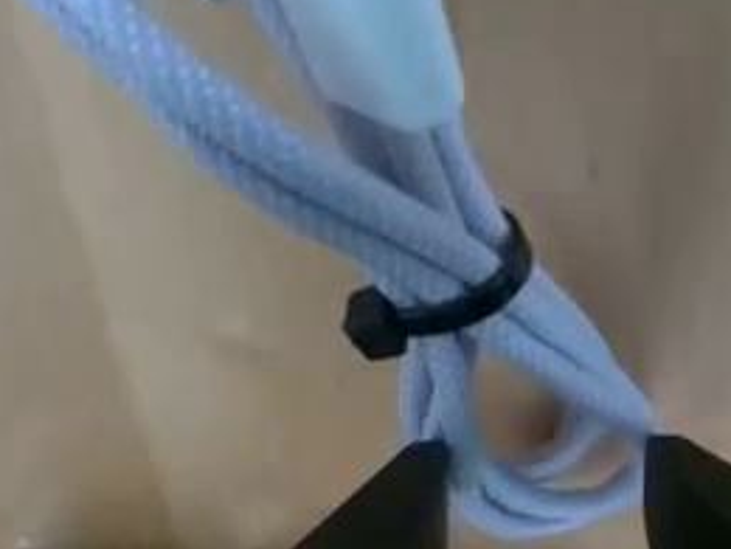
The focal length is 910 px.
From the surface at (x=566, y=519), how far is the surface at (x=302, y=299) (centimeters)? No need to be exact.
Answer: About 5 cm.
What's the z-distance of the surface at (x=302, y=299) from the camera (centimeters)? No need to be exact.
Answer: About 12 cm.
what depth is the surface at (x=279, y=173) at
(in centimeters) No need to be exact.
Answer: About 8 cm.
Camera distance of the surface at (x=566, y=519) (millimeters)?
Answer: About 121 mm.
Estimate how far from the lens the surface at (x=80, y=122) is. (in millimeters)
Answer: About 111 mm.
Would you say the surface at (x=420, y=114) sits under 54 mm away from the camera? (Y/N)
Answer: N.
